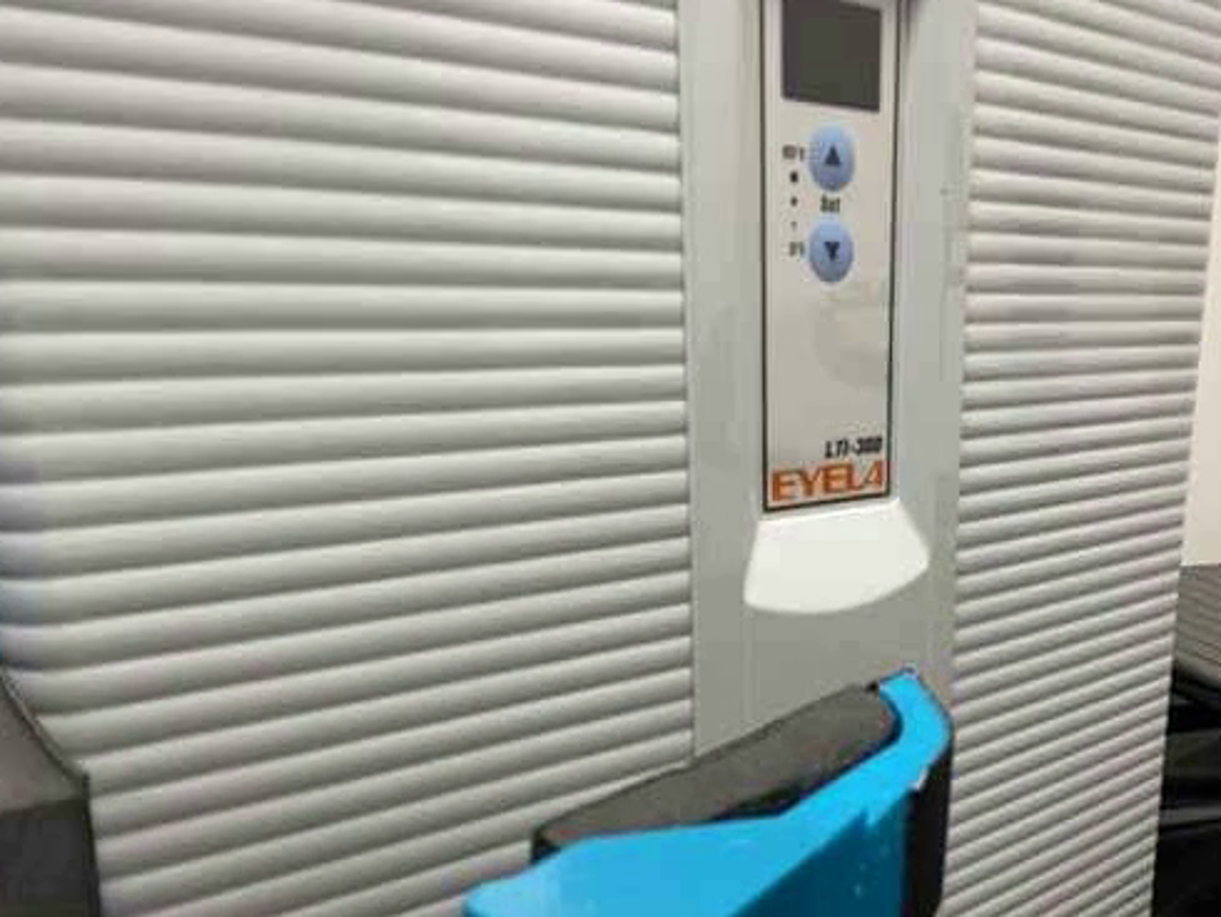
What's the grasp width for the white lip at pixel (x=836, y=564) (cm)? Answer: 2.3 cm
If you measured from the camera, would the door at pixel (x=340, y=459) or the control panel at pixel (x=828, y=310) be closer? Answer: The door
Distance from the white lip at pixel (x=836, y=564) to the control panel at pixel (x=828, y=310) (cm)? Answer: 5.5 cm
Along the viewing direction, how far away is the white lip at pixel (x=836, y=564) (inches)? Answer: 9.8 in
